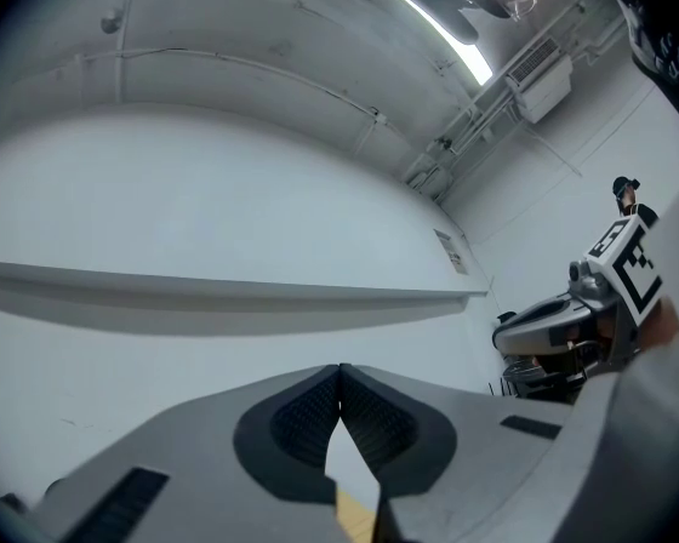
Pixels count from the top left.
The spot at (387, 161) is at a depth of 200 centimetres.
Seen from the camera, the spot at (394, 339) lies at a depth of 101 centimetres.
Along the camera's viewing axis, the spot at (190, 386) is 44 centimetres out.
Measured in 3D, the distance from the spot at (347, 195) to the spot at (387, 161) is 120 centimetres.
